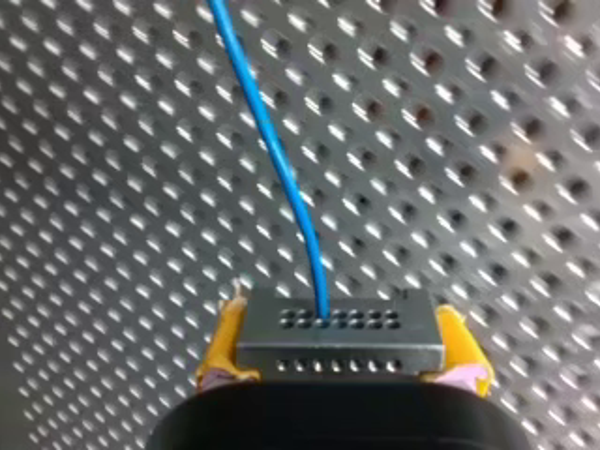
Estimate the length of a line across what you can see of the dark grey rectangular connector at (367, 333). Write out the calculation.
Actual size ≈ 3.9 cm
Edge pixels: (240, 333), (437, 333)
Apparent size = 437 - 240 = 197 px
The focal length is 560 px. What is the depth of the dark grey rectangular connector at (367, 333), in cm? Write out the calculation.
Distance from the camera = focal length · actual size / apparent size = 560 · 3.9 / 197 = 11.1 cm
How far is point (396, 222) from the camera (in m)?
0.23
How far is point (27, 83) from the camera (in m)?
0.27
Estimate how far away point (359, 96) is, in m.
0.22
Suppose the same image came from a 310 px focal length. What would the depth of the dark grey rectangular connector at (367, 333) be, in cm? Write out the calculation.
Distance from the camera = focal length · actual size / apparent size = 310 · 3.9 / 197 = 6.1 cm
